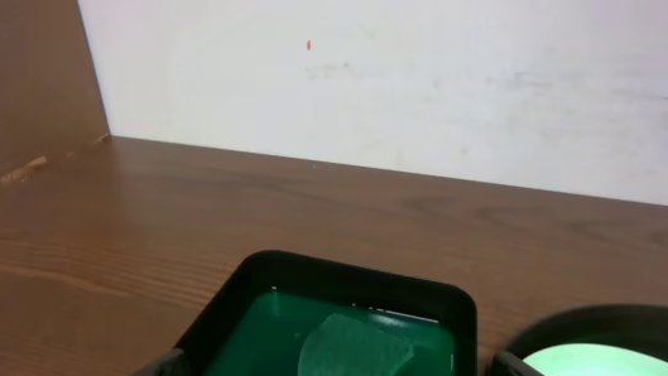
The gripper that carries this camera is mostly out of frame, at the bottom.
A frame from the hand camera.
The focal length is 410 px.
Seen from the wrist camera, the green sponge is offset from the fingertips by 0.9 cm right.
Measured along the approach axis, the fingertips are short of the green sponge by 13.4 cm.
